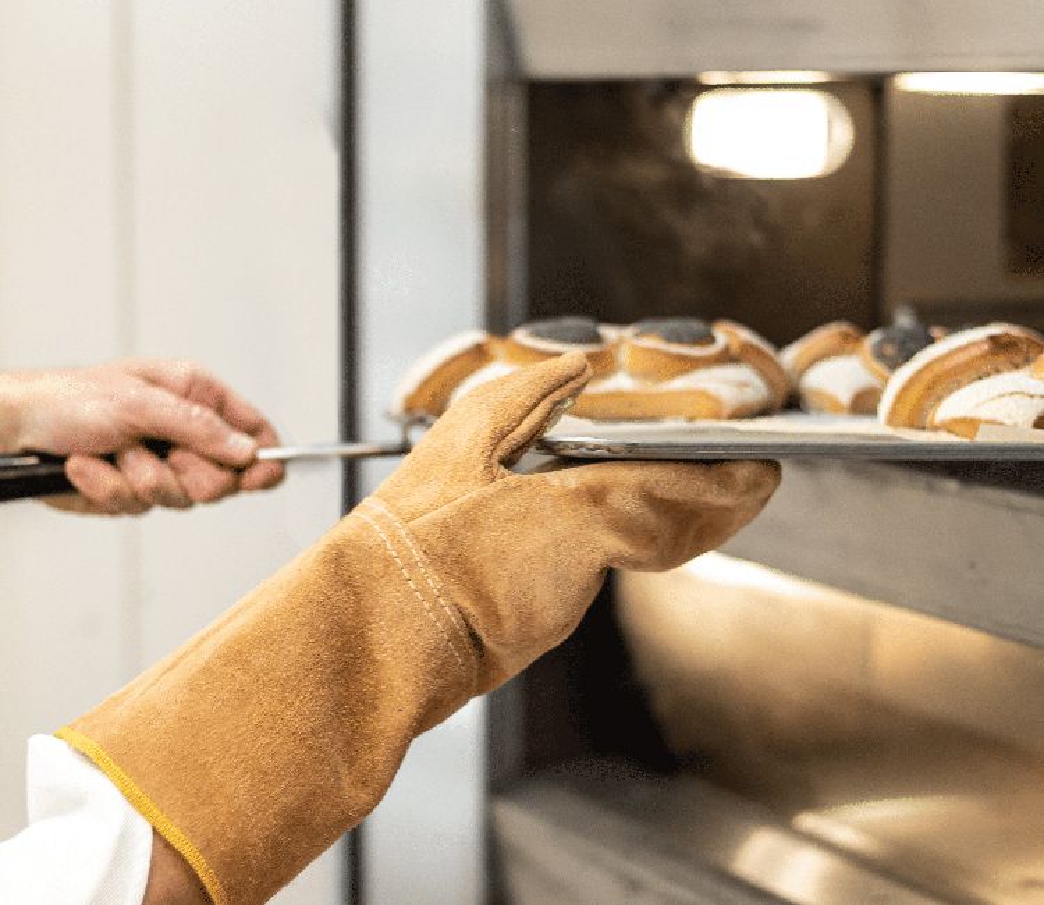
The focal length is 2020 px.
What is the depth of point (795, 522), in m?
1.217
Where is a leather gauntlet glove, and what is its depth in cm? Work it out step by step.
Location: (393, 632)
Opposite edges: (142, 811), (771, 465)
Size in pixels = √((771 - 142)² + (811 - 465)²) = 718 px
True size ≈ 34.0 cm
Depth = focal length · true size / size in pixels = 2020 · 34.0 / 718 = 95.7 cm
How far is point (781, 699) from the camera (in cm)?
131.4
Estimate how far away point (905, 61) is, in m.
1.344
